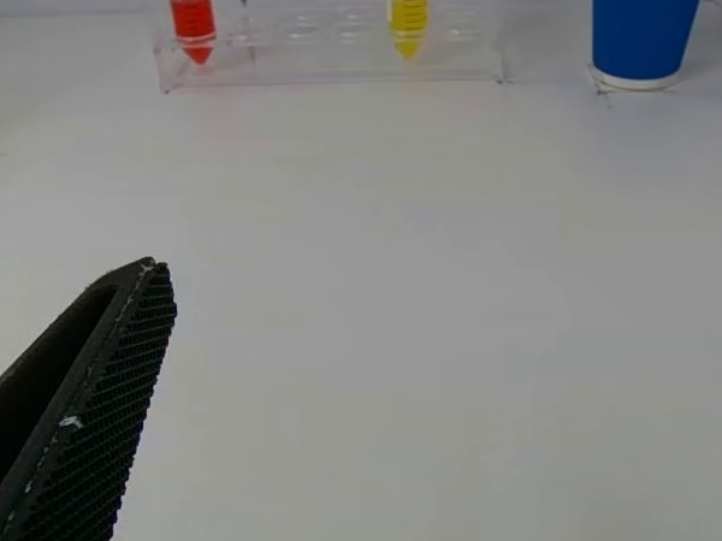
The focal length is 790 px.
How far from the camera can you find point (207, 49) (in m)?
0.552

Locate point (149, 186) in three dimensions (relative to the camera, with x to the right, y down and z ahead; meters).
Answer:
(-0.116, -0.046, 0.445)

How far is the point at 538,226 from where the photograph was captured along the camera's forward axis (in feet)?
1.277

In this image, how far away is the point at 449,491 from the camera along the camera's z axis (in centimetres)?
26.0

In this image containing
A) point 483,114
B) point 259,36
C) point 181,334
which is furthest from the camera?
point 259,36

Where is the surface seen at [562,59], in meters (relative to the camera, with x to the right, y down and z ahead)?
(0.146, -0.152, 0.564)

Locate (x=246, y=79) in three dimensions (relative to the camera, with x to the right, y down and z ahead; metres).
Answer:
(-0.079, -0.132, 0.558)

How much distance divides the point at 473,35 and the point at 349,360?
0.324 metres

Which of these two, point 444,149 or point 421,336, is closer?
point 421,336

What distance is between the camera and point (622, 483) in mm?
256

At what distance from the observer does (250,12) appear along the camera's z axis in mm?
693

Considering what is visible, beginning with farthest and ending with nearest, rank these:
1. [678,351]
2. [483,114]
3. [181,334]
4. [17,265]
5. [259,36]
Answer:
[259,36]
[483,114]
[17,265]
[181,334]
[678,351]

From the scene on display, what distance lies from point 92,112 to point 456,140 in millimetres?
244

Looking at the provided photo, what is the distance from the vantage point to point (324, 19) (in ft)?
1.981

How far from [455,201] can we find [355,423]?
165 millimetres

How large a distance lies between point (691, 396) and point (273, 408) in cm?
15.8

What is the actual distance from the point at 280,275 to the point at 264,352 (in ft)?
0.175

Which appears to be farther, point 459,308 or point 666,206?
point 666,206

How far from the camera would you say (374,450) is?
27.7 cm

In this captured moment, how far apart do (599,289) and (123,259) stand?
0.736ft

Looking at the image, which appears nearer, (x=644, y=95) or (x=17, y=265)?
(x=17, y=265)

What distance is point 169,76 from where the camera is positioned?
55.7 centimetres

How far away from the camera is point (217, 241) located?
397 mm
